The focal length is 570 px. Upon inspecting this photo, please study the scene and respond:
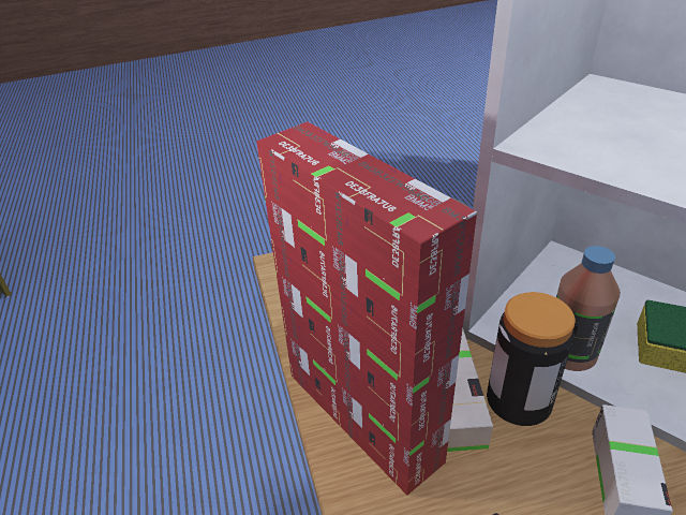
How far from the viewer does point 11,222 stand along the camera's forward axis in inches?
83.51

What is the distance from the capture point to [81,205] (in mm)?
2194

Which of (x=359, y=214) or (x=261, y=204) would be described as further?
(x=261, y=204)

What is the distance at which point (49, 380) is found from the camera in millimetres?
1518

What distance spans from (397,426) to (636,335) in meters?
0.364

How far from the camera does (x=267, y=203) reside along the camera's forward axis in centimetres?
53.1

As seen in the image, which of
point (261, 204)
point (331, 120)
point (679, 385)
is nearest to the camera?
point (679, 385)

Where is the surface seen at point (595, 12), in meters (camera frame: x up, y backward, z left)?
(0.270, -0.630, -0.278)

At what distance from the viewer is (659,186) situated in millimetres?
493

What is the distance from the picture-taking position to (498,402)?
614 mm

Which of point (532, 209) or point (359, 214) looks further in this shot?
point (532, 209)

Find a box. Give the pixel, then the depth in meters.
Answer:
(629,464), 0.529 meters

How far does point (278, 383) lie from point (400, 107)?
1725 mm

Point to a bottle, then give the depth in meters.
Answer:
(590, 305), 0.597 meters

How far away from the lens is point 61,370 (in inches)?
60.72

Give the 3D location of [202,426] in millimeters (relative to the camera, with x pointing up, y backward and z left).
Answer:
(-409, -1384, 341)

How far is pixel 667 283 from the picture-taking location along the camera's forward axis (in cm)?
76.6

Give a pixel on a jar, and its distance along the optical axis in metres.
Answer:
(530, 357), 0.550 metres

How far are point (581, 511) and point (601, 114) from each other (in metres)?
0.401

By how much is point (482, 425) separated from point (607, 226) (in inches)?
14.49
